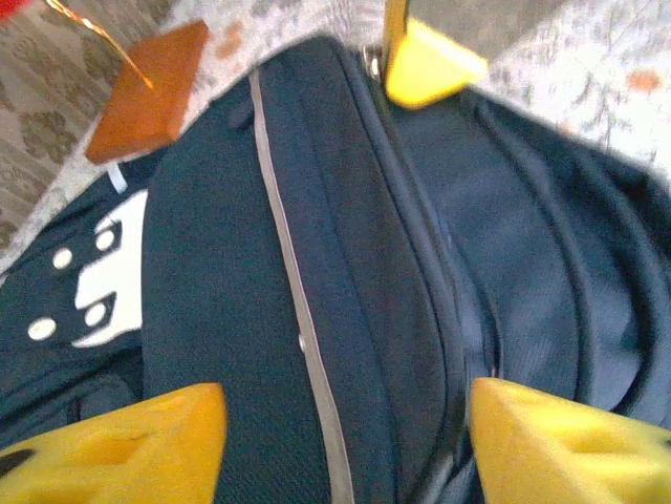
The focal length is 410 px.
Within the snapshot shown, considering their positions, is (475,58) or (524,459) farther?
(475,58)

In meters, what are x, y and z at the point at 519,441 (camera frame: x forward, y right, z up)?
(0.068, 0.030, -0.032)

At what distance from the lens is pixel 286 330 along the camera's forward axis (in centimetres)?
16.1

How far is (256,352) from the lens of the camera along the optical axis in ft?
0.534

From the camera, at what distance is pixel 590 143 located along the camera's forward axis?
0.286 meters

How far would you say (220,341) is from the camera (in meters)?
0.172

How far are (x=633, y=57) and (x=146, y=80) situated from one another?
51.1 cm

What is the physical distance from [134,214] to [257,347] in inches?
6.32

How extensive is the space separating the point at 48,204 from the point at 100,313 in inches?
13.29

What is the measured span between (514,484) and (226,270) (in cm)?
14.7

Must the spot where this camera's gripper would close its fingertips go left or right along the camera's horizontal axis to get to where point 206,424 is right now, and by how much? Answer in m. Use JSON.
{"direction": "left", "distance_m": 0.029}

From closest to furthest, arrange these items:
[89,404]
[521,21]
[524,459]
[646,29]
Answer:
[524,459] → [521,21] → [89,404] → [646,29]

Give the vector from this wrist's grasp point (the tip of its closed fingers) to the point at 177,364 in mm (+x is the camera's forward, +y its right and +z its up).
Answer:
(81, -71, -14)

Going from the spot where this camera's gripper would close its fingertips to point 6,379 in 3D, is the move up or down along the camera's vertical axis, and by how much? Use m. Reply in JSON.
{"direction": "down", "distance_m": 0.036}

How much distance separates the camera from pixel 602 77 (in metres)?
0.309

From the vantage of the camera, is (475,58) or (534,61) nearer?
(475,58)

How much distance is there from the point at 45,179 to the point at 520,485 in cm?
62.7

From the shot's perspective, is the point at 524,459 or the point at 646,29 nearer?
the point at 524,459

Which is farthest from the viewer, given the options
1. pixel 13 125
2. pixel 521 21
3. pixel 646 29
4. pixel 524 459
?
pixel 13 125

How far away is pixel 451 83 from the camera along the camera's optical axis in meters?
0.157

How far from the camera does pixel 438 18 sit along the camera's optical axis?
0.137 m

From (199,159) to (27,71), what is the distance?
0.425 m

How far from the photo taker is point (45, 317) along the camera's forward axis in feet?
0.818

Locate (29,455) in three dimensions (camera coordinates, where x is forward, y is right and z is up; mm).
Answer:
(64, -49, -32)

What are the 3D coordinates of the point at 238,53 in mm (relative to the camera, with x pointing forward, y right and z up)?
(505, -125, 248)

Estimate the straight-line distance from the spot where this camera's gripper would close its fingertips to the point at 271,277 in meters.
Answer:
0.091

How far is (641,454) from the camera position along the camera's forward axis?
0.198ft
